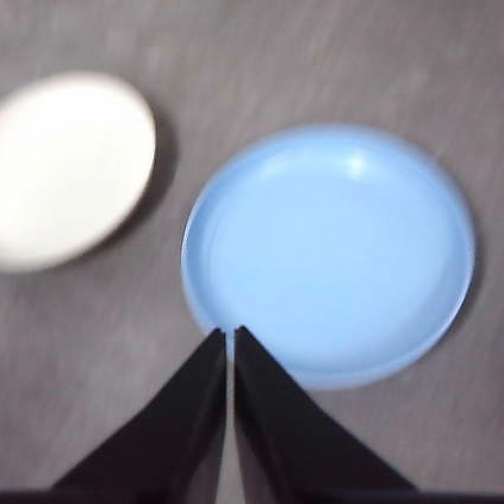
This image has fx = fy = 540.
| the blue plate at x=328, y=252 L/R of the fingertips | right |
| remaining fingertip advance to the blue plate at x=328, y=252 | 25.3 centimetres |
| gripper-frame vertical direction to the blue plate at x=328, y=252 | down |
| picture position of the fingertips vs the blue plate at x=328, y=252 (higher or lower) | lower |
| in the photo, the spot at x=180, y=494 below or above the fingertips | below |
